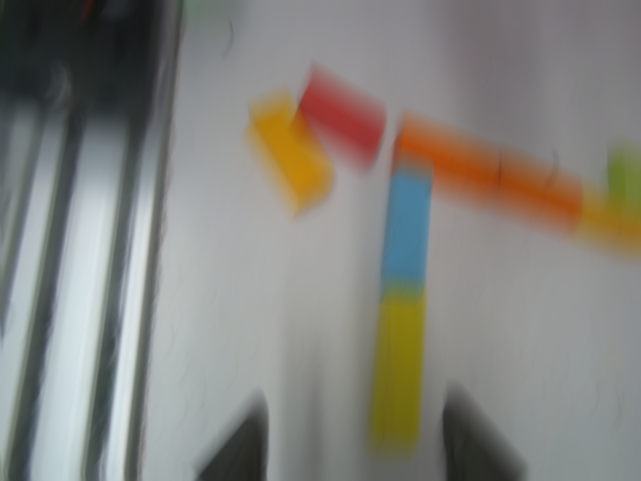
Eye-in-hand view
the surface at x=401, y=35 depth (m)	0.260
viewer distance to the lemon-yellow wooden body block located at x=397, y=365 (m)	0.176
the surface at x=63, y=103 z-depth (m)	0.167
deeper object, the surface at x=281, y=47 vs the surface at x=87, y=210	surface at x=281, y=47
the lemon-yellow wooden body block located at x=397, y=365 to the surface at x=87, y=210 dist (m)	0.201
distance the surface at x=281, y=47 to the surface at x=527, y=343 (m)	0.290
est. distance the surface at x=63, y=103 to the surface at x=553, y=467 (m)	0.396
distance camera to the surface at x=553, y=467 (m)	0.202
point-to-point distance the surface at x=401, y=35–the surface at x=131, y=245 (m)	0.266
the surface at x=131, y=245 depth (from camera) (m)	0.169
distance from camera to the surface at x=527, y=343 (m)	0.221
